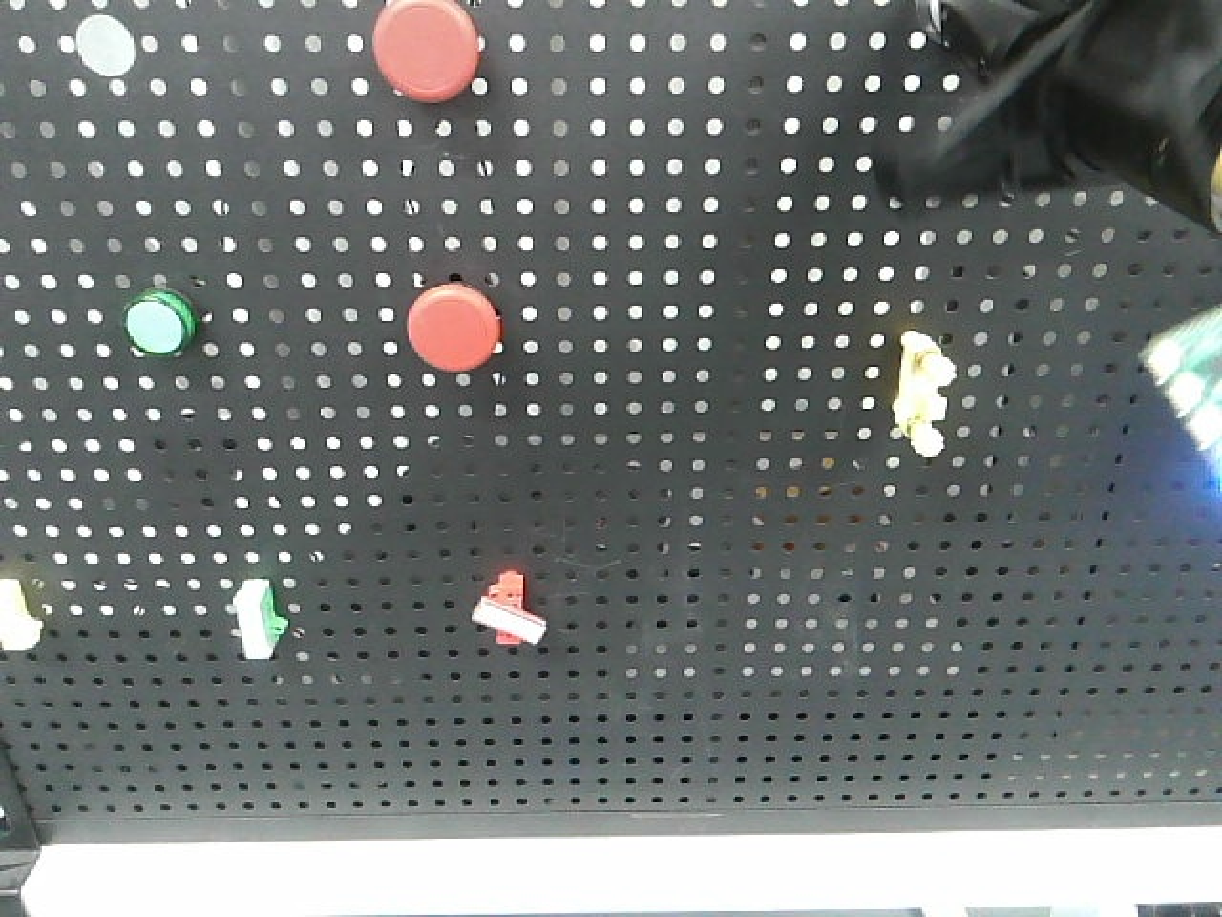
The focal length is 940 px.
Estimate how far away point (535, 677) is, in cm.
51.0
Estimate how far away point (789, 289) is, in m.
0.416
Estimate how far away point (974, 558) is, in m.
0.482
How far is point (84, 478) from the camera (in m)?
0.450
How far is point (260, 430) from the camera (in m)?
0.440
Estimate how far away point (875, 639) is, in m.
0.503
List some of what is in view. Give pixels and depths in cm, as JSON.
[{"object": "green push button", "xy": [157, 323], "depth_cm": 40.5}]
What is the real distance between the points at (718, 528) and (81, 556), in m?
0.321
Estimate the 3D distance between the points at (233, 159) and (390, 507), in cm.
17.0
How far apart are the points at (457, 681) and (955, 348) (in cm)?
30.6
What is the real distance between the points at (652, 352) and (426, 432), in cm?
11.2
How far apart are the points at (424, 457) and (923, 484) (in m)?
0.244
